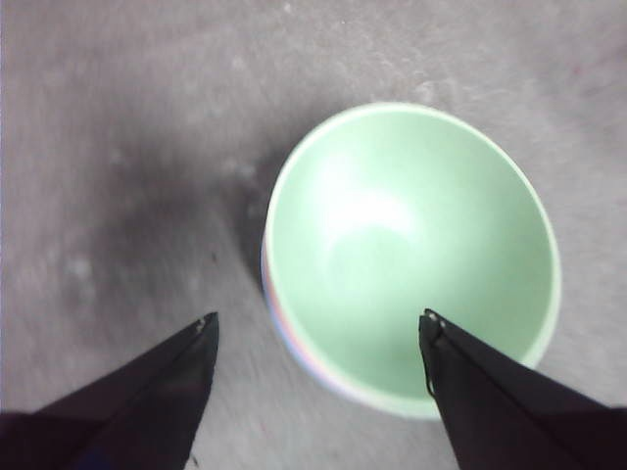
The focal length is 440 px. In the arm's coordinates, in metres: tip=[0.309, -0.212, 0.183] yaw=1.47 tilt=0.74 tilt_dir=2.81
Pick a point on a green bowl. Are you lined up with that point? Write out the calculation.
Green bowl: at (402, 214)
Spot straight below the gripper: (269, 366)
Error right in the picture ≈ 0.084 m
Error up in the picture ≈ 0.099 m
Picture right, in the arm's axes = (cos(yaw), sin(yaw)) = (cos(1.47), sin(1.47)) = (0.101, 0.995)
Picture up, in the arm's axes = (-sin(yaw), cos(yaw)) = (-0.995, 0.101)
Move = error right × picture right + error up × picture up = 0.084 × (0.101, 0.995) + 0.099 × (-0.995, 0.101) = (-0.090, 0.094) m
New position = tip + move = (0.309, -0.212) + (-0.090, 0.094) = (0.219, -0.118) m
Distance to move = √((-0.090)² + 0.094²) = 0.130 m
Lined up (within 0.02 m)? 0.130 ≥ 0.02, so no
